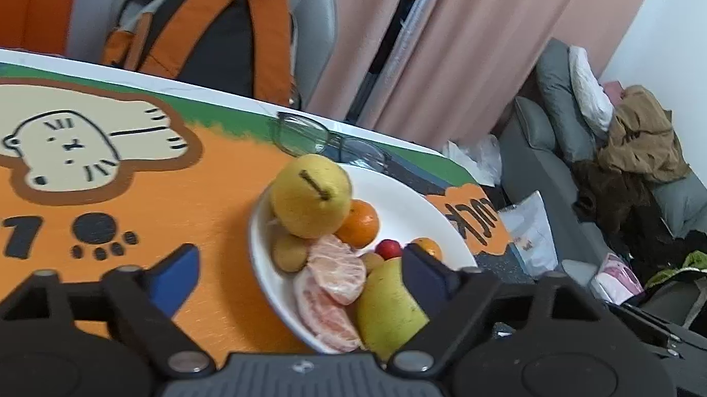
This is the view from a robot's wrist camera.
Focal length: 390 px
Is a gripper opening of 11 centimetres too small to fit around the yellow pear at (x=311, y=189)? no
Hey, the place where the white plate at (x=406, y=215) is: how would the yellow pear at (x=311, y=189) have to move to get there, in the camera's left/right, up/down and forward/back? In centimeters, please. right 9.4 centimetres; down 3.5 centimetres; forward 11.1 centimetres
